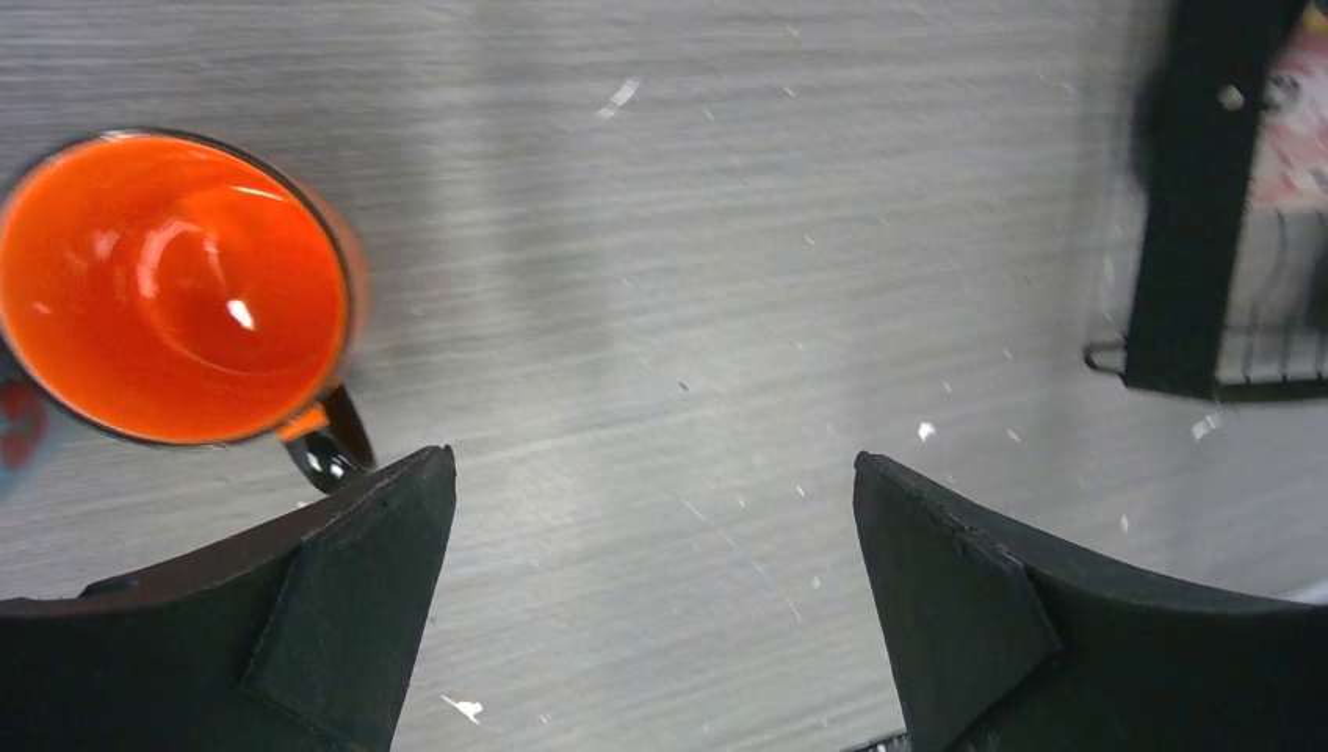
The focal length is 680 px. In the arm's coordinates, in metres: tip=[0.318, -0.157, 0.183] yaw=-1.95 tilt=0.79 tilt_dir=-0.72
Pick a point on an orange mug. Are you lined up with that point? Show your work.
Orange mug: pixel (187, 281)
Going straight down, the gripper lands at: (536, 372)
Gap right in the picture ≈ -0.131 m
Gap up in the picture ≈ 0.040 m
Picture right, in the arm's axes = (cos(yaw), sin(yaw)) = (cos(-1.95), sin(-1.95)) = (-0.370, -0.929)
Picture up, in the arm's axes = (-sin(yaw), cos(yaw)) = (0.929, -0.370)
Move = gap right × picture right + gap up × picture up = -0.131 × (-0.370, -0.929) + 0.040 × (0.929, -0.370) = (0.086, 0.107) m
Goal = tip + move = (0.318, -0.157) + (0.086, 0.107) = (0.404, -0.050) m
Distance to move = √(0.086² + 0.107²) = 0.137 m
Lined up (within 0.02 m)? 0.137 ≥ 0.02, so no
